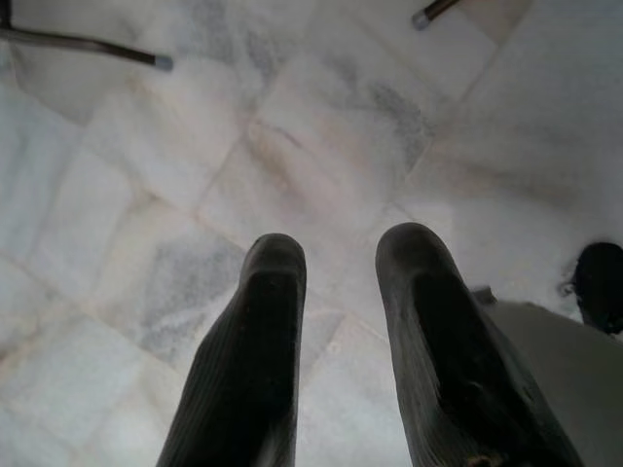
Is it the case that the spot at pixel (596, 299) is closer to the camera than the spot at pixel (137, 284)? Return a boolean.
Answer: True
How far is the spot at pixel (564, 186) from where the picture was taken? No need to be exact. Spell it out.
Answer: Fifty-nine centimetres.
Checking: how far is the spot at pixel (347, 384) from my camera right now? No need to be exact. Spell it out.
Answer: Sixty-five centimetres.
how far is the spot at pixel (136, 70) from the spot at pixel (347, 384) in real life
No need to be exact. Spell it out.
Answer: Sixty-seven centimetres.
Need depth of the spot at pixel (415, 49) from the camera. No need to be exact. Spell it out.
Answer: Sixty-three centimetres.
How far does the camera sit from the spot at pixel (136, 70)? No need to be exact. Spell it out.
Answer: Seventy-two centimetres.
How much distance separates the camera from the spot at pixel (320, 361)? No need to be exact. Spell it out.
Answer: Sixty-five centimetres.
